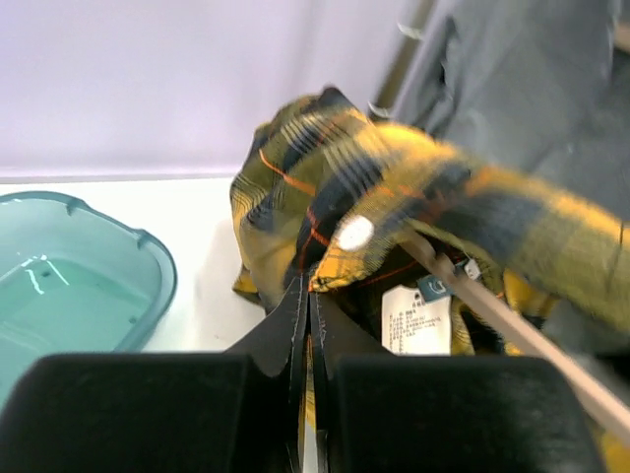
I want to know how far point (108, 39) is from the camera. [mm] approx. 450 mm
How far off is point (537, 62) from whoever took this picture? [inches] approx. 17.5 in
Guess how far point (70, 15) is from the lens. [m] approx. 0.424 m
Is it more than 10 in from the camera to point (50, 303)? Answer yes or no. yes
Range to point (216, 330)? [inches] approx. 18.0 in
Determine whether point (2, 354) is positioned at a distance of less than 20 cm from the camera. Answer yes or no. no
